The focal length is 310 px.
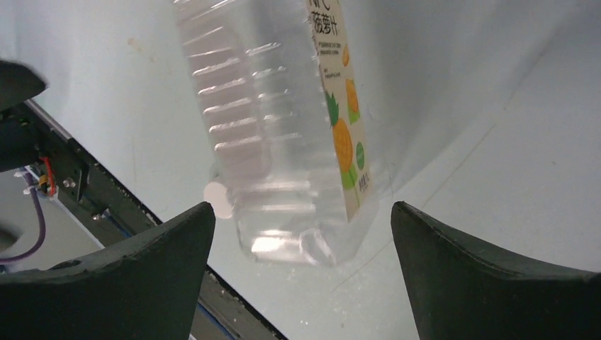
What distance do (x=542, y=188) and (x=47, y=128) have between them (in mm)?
512

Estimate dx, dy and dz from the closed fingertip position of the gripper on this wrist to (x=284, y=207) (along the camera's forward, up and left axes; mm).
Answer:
(15, -2, 9)

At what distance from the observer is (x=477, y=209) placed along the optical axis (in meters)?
0.196

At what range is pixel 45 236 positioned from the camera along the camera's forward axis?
0.488m

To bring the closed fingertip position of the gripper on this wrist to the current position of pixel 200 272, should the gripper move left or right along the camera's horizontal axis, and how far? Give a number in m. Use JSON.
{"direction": "left", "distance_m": 0.043}

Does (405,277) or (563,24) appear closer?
(405,277)

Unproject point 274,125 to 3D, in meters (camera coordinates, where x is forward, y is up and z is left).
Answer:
(0.152, 0.022, 0.014)

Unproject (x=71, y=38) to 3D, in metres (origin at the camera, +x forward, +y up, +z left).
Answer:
(0.312, 0.137, 0.240)

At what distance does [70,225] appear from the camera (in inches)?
17.58

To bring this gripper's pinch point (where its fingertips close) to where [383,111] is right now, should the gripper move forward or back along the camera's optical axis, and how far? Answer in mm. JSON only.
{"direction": "forward", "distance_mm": 52}

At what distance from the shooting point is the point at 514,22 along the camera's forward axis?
0.517ft

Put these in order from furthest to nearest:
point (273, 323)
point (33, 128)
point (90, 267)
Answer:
point (33, 128) → point (273, 323) → point (90, 267)

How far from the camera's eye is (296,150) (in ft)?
0.496

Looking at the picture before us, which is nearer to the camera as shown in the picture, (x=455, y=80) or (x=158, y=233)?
(x=158, y=233)

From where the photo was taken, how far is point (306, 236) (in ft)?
0.537

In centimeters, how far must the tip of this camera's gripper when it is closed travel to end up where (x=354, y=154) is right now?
4.4

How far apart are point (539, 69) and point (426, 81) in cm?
5.6

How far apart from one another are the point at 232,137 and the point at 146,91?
0.177 m

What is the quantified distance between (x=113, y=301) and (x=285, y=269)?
0.747 ft

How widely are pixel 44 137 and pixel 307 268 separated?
374 millimetres

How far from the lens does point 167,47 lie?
0.262 m

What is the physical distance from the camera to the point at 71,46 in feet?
1.039

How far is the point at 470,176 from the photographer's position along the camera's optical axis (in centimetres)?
19.2

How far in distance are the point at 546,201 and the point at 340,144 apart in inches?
5.17

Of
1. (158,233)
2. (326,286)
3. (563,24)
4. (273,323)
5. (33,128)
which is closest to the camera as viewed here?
(158,233)

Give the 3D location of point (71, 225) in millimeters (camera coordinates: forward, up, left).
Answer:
(444, -81, 340)
